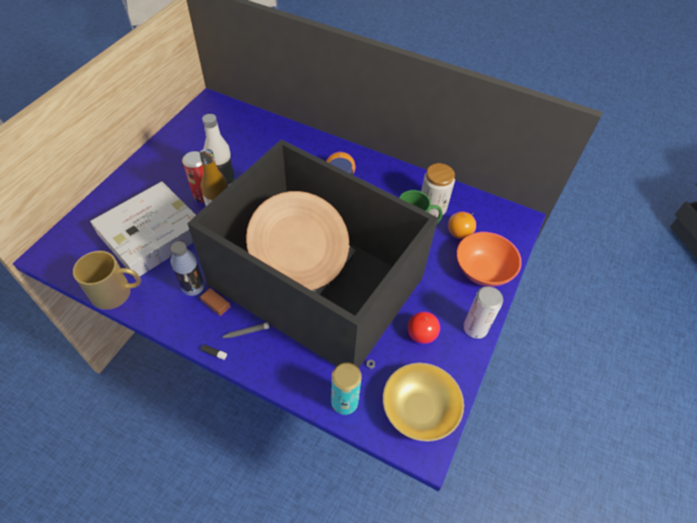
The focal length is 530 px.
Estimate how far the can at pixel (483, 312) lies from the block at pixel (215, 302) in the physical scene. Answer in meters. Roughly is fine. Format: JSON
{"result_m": 0.6}
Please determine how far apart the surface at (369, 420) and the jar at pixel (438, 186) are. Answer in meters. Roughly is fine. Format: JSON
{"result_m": 0.6}
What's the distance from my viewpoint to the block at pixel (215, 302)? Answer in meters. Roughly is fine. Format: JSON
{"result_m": 1.2}
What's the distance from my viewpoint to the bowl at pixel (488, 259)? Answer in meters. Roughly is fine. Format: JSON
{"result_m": 1.3}
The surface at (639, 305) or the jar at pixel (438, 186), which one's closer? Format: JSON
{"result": "jar at pixel (438, 186)"}
